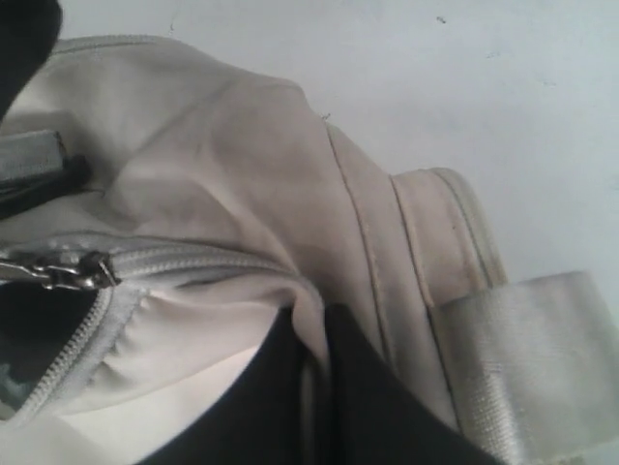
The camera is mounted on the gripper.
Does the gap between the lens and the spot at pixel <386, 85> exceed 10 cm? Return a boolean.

true

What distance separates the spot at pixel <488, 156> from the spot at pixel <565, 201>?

roughly 4.6 cm

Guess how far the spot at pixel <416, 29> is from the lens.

roughly 31.4 cm

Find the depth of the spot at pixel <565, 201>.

roughly 25.6 cm

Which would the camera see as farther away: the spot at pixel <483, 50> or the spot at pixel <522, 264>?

the spot at pixel <483, 50>

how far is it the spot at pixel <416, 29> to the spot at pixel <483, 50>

roughly 4.5 cm

